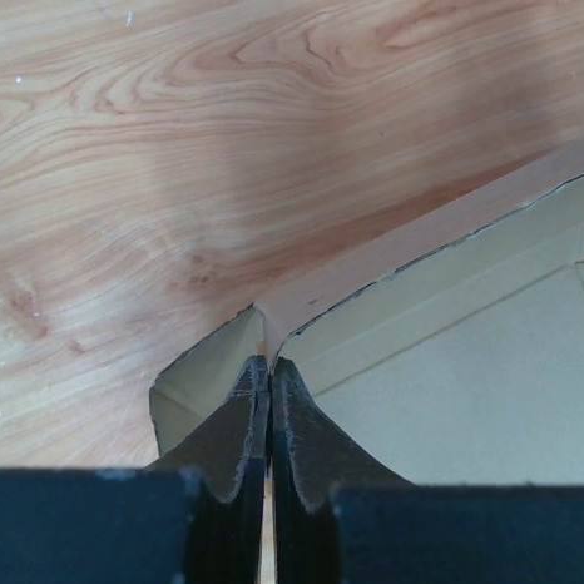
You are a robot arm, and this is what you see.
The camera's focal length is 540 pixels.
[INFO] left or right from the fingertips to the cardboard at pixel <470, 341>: Right.
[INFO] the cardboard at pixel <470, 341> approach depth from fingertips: 9.6 centimeters.
